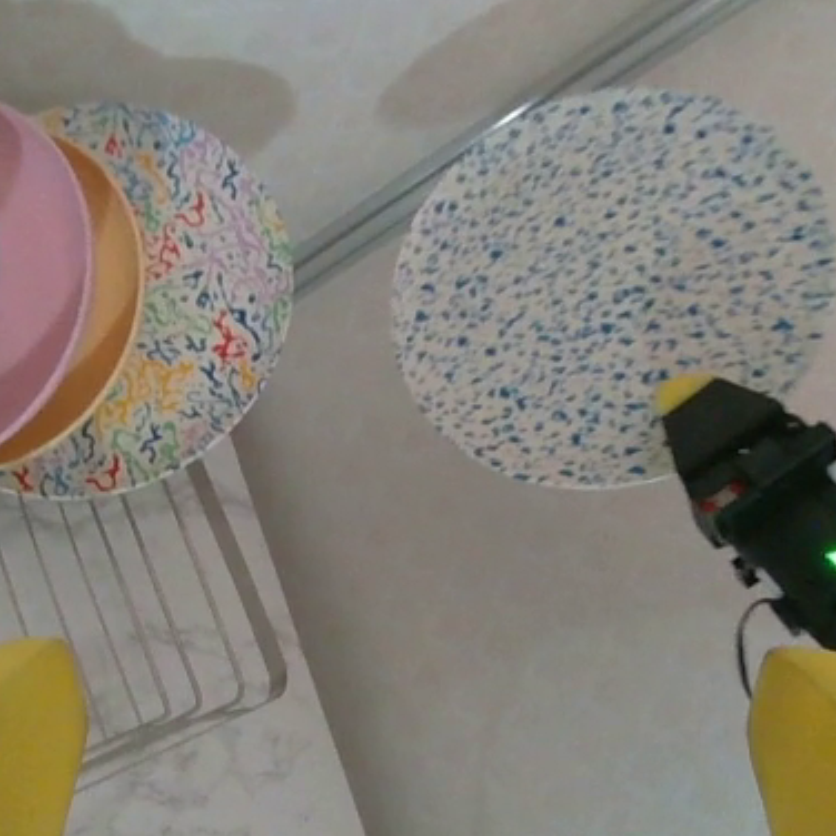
How far does the pink plate located at (14, 367) sit from the gripper fingertips?
A) 70.0 centimetres
B) 38.5 centimetres
C) 21.2 centimetres
D) 127.3 centimetres
B

